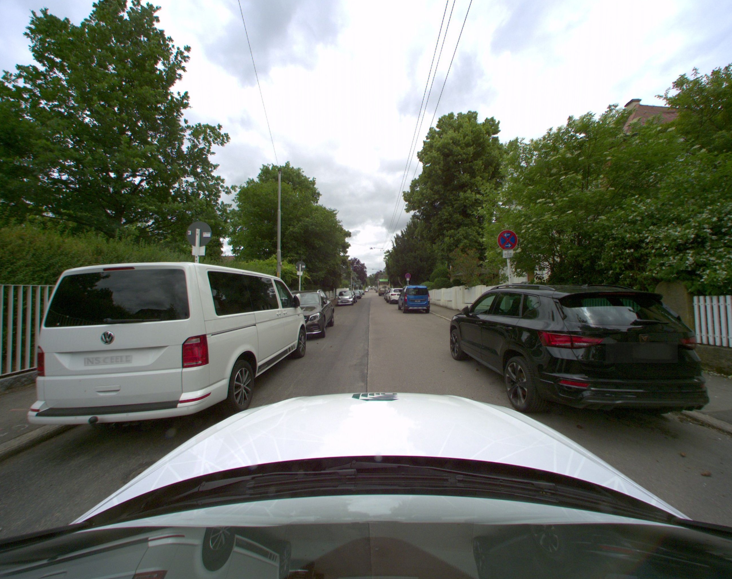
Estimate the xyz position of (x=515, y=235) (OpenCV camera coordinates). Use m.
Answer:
(4.30, -1.54, 7.85)

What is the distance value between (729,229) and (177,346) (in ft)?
27.4

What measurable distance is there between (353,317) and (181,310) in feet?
42.0

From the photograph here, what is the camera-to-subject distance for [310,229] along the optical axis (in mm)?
20372

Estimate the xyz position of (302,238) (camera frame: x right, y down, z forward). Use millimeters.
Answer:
(-4970, -3943, 21687)

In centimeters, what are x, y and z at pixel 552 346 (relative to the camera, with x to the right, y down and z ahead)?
(207, 62, 303)

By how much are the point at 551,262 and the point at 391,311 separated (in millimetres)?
11206

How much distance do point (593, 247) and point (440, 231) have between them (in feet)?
65.6

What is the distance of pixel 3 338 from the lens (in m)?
4.59

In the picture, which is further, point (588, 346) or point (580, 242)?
point (580, 242)

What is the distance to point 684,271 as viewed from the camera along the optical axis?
5234mm

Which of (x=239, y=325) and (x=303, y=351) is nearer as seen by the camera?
(x=239, y=325)

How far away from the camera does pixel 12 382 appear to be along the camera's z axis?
442 cm

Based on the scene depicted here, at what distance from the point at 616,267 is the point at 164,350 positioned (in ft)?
28.5

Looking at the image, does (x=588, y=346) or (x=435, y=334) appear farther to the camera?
(x=435, y=334)

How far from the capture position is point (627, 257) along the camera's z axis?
601 cm

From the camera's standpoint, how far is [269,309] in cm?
478

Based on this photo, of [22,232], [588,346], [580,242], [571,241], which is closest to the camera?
[588,346]

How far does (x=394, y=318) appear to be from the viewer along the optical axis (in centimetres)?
1453

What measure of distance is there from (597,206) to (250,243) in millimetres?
21677

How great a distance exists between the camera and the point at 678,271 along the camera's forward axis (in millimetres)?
5140

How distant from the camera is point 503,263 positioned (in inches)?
418

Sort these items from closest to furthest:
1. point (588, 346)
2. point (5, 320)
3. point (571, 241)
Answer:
point (588, 346) < point (5, 320) < point (571, 241)
